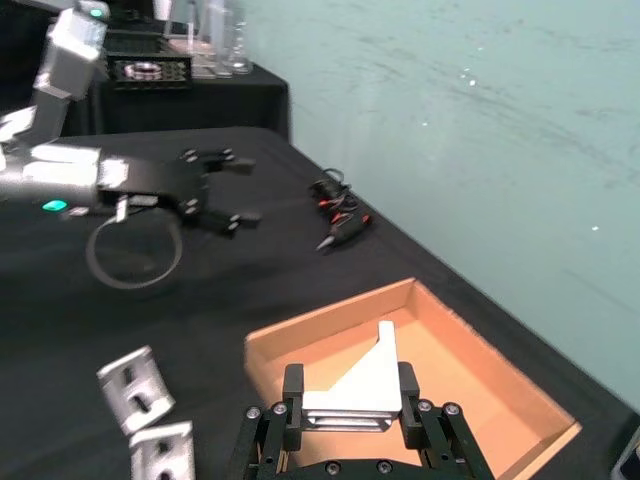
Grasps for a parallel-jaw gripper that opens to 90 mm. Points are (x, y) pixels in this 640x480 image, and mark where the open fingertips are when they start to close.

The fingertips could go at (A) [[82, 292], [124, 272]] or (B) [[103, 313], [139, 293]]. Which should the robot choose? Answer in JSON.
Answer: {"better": "A", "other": "misses"}

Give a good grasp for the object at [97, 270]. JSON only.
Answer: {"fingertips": [[90, 289], [117, 275]]}

